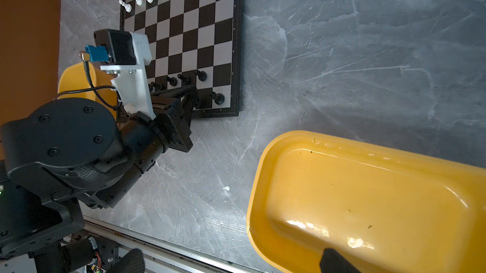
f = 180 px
Say right or left: which way should the yellow tray at column 403, row 210 move to be centred horizontally in this photo?
left

Are the gripper's fingertips right or left of the black chessman at column 186, row 79 from this viewpoint?
right

Which way — right or left — should the gripper move to back off from the board at column 191, row 26?
right

